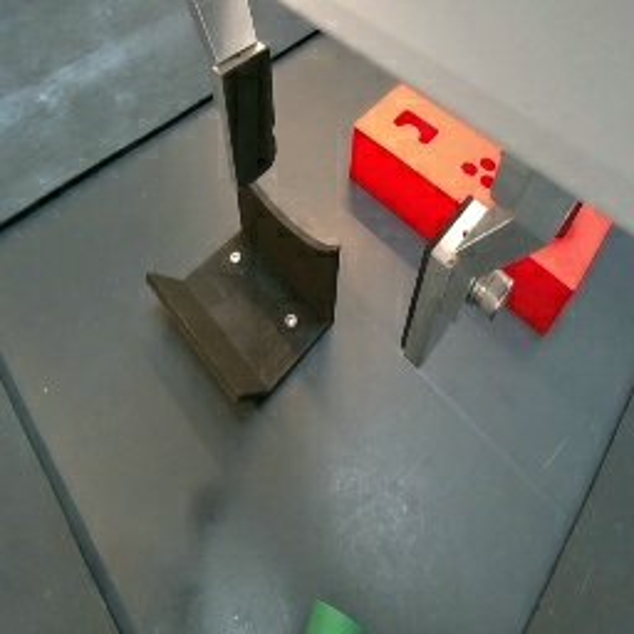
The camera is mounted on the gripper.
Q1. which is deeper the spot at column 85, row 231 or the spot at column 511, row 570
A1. spot at column 85, row 231

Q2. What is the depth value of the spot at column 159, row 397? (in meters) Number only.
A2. 0.310

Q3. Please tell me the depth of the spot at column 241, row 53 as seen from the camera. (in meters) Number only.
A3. 0.147

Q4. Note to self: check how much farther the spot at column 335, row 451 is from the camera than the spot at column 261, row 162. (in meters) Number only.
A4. 0.119

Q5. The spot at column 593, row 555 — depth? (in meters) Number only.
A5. 0.245

